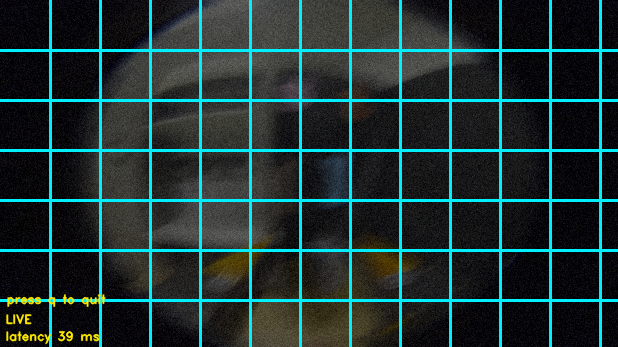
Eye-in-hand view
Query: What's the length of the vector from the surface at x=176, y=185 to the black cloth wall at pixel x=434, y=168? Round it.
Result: Straight-line distance, the surface at x=176, y=185 to the black cloth wall at pixel x=434, y=168: 124 centimeters.
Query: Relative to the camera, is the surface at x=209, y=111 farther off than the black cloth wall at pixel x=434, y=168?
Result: nope
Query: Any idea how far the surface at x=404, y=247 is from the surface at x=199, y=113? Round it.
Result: The straight-line distance between the surface at x=404, y=247 and the surface at x=199, y=113 is 125 centimeters.
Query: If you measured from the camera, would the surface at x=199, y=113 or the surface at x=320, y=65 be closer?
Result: Comparing how far the surface at x=199, y=113 and the surface at x=320, y=65 are from the camera, the nearer is the surface at x=199, y=113.
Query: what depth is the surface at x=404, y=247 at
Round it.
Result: The z-distance from the camera to the surface at x=404, y=247 is 72 centimeters.
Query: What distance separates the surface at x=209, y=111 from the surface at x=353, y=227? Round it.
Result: Straight-line distance, the surface at x=209, y=111 to the surface at x=353, y=227: 98 centimeters.
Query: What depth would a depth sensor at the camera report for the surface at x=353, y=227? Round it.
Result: The z-distance from the camera to the surface at x=353, y=227 is 88 centimeters.
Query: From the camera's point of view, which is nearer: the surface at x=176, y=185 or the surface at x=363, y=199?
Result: Of the surface at x=363, y=199 and the surface at x=176, y=185, the one nearer the lens is the surface at x=176, y=185.
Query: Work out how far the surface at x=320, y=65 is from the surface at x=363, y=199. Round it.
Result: The real-world distance between the surface at x=320, y=65 and the surface at x=363, y=199 is approximately 222 centimeters.
